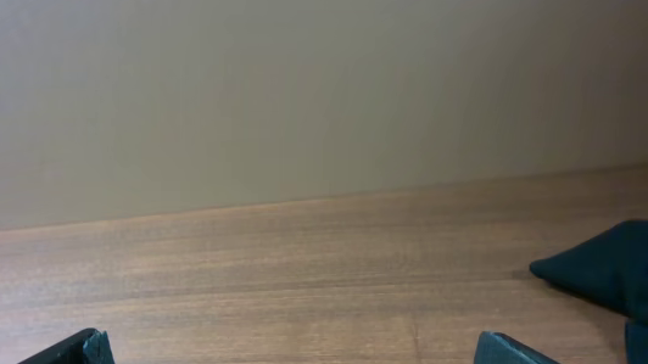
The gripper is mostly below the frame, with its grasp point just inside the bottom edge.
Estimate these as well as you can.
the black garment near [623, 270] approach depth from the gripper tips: 8.4 inches
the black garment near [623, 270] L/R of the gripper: right
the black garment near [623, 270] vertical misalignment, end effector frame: down: 4.8 inches
